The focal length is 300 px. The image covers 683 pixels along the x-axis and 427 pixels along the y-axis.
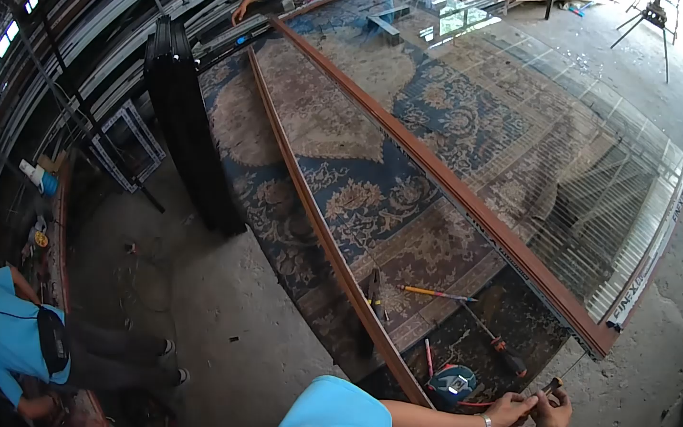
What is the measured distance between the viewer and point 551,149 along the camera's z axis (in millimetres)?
653

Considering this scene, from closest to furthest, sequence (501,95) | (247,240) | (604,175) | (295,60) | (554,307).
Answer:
(554,307) → (604,175) → (501,95) → (295,60) → (247,240)

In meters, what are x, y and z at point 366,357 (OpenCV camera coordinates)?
(0.041, 0.309, 0.577)

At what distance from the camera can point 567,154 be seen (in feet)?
2.01

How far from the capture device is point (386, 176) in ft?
2.53

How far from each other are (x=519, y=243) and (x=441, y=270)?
0.605 feet

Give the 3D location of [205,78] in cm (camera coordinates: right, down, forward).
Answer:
(-71.5, -64.1, 126.0)

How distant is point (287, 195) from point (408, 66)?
644 mm

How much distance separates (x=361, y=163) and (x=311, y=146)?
0.18 m

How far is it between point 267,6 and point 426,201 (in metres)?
1.73

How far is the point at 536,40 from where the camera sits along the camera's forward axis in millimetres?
1865

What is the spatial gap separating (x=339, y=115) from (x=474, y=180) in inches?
18.79

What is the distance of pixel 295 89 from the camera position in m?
1.04

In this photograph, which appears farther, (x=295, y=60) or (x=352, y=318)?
(x=295, y=60)

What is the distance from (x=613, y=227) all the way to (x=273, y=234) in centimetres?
89.8

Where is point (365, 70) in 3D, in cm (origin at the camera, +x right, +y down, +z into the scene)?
(7.6, -54.2, 102.6)

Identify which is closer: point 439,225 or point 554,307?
point 554,307

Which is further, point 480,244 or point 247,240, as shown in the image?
point 247,240

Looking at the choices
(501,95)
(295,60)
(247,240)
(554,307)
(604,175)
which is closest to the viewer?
(554,307)

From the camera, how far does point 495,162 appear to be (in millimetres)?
704

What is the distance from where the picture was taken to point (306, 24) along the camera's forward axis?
133.5cm

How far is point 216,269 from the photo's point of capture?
1.58 metres

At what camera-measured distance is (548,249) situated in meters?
0.56
